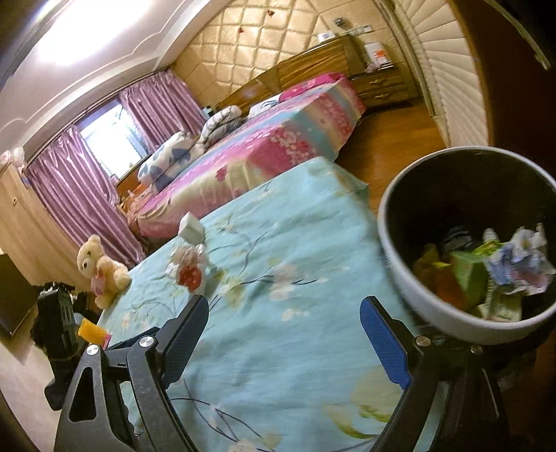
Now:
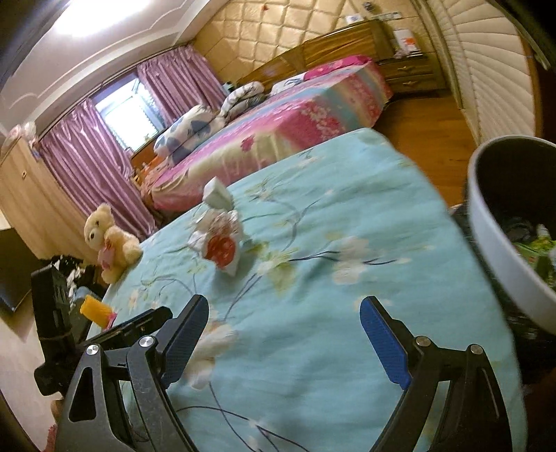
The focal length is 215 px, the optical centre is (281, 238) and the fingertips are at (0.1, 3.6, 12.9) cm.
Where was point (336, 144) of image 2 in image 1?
[289, 177]
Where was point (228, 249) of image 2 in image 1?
[195, 276]
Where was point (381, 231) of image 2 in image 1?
[309, 257]
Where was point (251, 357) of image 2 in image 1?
[211, 358]
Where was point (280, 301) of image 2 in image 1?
[232, 315]
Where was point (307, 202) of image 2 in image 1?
[259, 233]
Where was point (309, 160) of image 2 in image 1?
[266, 193]
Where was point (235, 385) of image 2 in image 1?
[200, 380]
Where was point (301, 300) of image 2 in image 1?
[246, 314]
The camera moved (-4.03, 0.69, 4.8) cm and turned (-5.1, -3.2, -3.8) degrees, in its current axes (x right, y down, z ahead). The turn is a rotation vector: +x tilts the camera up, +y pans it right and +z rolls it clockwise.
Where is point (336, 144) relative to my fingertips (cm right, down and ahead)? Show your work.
Same point in image 1: (289, 177)
Lens distortion: too large to triangulate
Estimated depth ≈ 28.5 cm
Right of the camera ≈ 7.9 cm
Down from the camera ≈ -13.7 cm
Offset = (right, down, depth) − fingertips = (7.9, -13.7, 28.5) − (0.1, 3.6, 12.9) = (7.8, -17.3, 15.6) cm
Would the fingertips close on that exact spot? no
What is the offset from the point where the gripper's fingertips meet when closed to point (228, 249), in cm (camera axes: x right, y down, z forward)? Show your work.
Same point in image 1: (195, 276)
Lens distortion: too large to triangulate
Estimated depth ≈ 20.2 cm
Right of the camera ≈ -5.2 cm
Down from the camera ≈ 1.0 cm
Offset = (right, down, depth) − fingertips = (-5.2, 1.0, 20.2) − (0.1, 3.6, 12.9) = (-5.3, -2.6, 7.3) cm
Would the fingertips close on that exact spot? no
